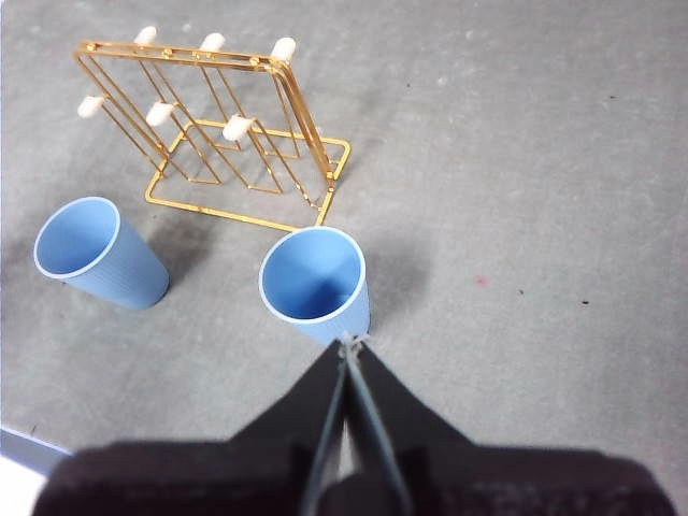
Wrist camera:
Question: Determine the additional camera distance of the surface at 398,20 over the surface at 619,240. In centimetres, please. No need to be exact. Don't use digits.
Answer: nineteen centimetres

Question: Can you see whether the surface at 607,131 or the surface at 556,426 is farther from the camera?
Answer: the surface at 607,131

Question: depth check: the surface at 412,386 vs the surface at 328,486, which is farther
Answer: the surface at 412,386

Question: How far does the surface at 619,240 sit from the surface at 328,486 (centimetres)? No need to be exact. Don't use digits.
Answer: forty-three centimetres

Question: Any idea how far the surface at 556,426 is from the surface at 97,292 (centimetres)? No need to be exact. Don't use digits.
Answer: forty-two centimetres

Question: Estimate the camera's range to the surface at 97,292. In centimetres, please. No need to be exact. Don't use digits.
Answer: forty-five centimetres

